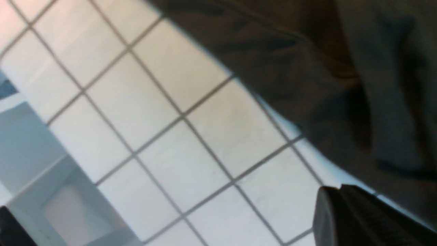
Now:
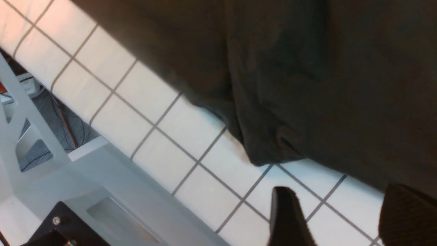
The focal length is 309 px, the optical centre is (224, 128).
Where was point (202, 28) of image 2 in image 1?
[231, 34]
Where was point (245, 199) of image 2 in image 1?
out of view
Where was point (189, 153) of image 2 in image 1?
[173, 203]
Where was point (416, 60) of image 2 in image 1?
out of view
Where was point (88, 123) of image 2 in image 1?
[46, 124]
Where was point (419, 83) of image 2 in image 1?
out of view
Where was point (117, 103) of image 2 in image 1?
[87, 109]
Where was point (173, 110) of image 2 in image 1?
[163, 141]
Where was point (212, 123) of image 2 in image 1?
[213, 174]
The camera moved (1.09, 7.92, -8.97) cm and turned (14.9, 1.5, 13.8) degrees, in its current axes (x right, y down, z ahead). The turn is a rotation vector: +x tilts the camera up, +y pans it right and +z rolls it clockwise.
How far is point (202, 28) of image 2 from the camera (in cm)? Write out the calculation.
Match in image 1: (231, 34)
Lens distortion: small
With the camera's turn undone = (231, 34) rotated by (-14.9, -1.5, -13.8) degrees = (211, 118)
Parallax in y = 118 − 28 = 90 px
Pixels from centre = 118 − 128 = -10 px
Depth = (focal length × move down − pixels from centre × move ahead) ÷ parallax = (309 × 7.92 − (-10) × (-8.97)) ÷ 90 = (2447.28 − 89.7) ÷ 90 = 2357.58 ÷ 90 = 26.2 cm
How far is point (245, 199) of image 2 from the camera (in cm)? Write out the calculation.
Match in image 1: out of view, so can't triangulate
Estimated depth ≈ 25.6 cm
